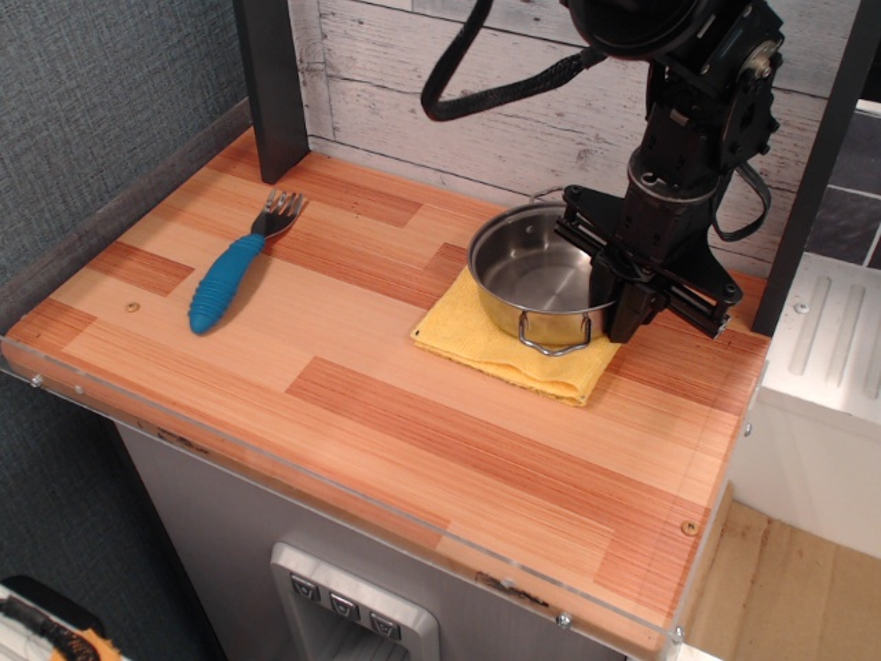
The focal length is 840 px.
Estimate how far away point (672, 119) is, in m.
0.346
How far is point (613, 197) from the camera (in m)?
0.426
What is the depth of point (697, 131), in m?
0.339
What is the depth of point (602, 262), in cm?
42.1
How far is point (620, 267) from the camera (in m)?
0.421
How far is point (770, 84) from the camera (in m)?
0.326
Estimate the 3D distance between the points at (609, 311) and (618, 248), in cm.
4.6
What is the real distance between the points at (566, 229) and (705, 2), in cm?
19.8
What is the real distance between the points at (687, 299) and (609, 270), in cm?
4.1
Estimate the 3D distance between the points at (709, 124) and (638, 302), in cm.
10.5
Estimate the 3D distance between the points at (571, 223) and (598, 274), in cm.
3.2
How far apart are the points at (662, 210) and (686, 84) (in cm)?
5.5
